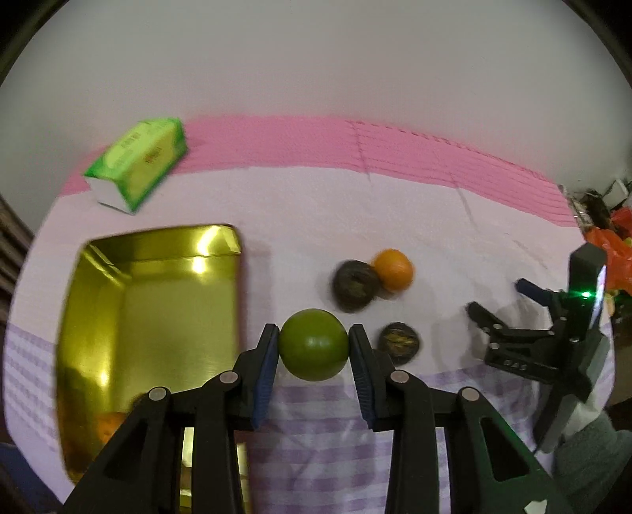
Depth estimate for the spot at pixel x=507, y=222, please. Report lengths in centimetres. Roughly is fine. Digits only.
29
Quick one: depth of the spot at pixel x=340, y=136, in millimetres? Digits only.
335
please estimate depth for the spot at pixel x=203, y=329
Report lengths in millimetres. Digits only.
184
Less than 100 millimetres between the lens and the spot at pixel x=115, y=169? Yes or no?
No
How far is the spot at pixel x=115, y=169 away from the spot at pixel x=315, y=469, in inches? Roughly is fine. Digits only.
14
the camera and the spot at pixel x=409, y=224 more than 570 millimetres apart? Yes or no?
No
